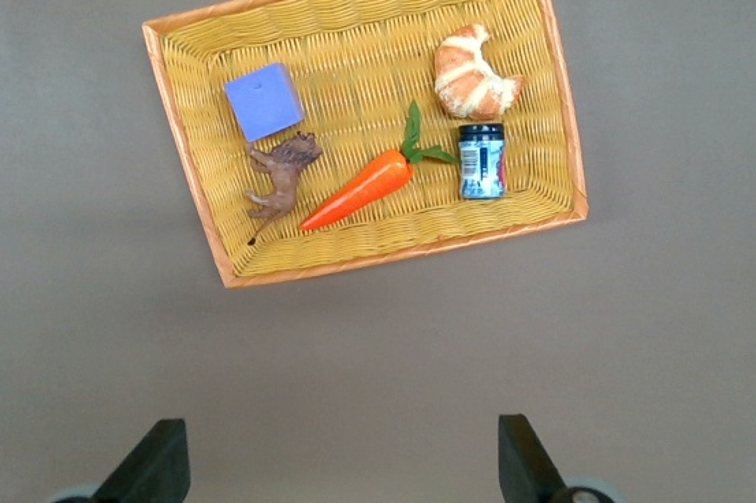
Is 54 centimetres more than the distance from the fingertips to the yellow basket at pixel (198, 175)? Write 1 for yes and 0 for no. 1
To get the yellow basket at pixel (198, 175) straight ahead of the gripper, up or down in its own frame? up
